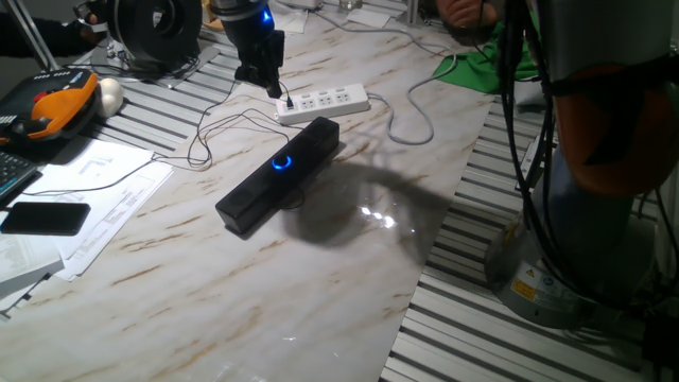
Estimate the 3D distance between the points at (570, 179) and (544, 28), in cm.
16.7
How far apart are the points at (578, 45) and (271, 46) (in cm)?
46.2
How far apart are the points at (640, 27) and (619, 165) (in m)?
0.133
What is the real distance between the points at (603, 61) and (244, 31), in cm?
47.5
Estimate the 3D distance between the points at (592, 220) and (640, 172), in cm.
17.7
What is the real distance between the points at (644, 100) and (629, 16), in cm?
8.0
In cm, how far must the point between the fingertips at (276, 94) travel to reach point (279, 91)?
0.8
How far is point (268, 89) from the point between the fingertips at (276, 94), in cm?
3.1
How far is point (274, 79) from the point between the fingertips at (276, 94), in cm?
3.2
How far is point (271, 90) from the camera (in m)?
0.823
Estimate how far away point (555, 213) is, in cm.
67.5
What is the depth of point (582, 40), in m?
0.477
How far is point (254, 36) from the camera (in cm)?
72.3
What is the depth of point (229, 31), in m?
0.722
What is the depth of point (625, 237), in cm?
66.4
